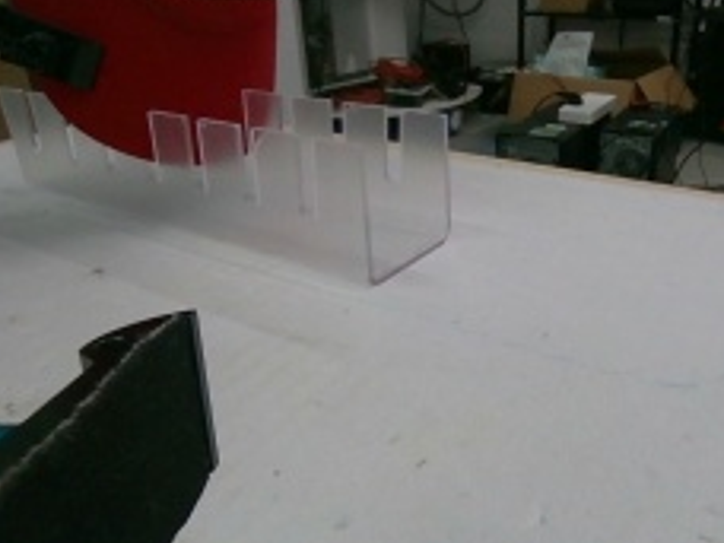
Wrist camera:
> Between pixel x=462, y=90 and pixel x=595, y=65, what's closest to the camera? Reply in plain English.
Looks like pixel x=595, y=65.
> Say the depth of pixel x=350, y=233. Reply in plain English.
Maybe 0.317 meters.
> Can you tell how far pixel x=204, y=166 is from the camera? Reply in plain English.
The camera is 0.369 meters from pixel x=204, y=166.
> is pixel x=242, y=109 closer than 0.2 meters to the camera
No.
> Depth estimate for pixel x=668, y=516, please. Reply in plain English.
The camera is 0.180 meters from pixel x=668, y=516.
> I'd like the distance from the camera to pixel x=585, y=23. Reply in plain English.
Roughly 3.198 meters from the viewpoint.
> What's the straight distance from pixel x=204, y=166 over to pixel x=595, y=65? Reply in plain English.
Around 2.670 meters.
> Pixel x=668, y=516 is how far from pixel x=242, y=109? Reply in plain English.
Looks like 0.308 meters.
